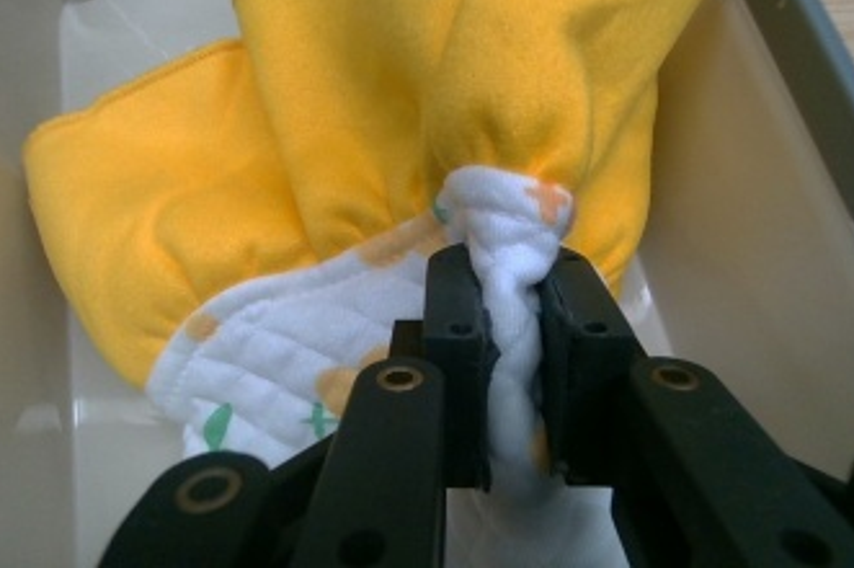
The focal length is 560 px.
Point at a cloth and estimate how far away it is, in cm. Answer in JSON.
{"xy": [328, 145], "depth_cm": 10.8}
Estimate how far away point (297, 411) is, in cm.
10.6
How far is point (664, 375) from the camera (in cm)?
7.3
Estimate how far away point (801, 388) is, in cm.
12.3
